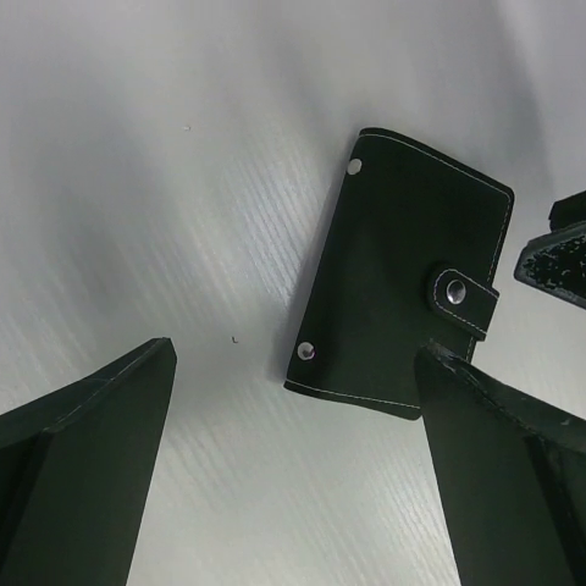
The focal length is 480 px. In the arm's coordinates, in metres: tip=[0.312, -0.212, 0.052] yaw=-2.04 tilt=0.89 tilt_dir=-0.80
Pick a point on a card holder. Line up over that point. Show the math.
Card holder: at (419, 225)
Going straight down, the gripper lands at: (257, 340)
Offset right in the picture ≈ 0.063 m
Offset up in the picture ≈ 0.044 m
Picture right, in the arm's axes = (cos(yaw), sin(yaw)) = (cos(-2.04), sin(-2.04)) = (-0.452, -0.892)
Picture up, in the arm's axes = (-sin(yaw), cos(yaw)) = (0.892, -0.452)
Move = offset right × picture right + offset up × picture up = 0.063 × (-0.452, -0.892) + 0.044 × (0.892, -0.452) = (0.011, -0.076) m
Target = tip + move = (0.312, -0.212) + (0.011, -0.076) = (0.323, -0.288) m
Distance to move = √(0.011² + (-0.076)²) = 0.077 m
Lined up before the move (within 0.02 m)? 0.077 ≥ 0.02, so no
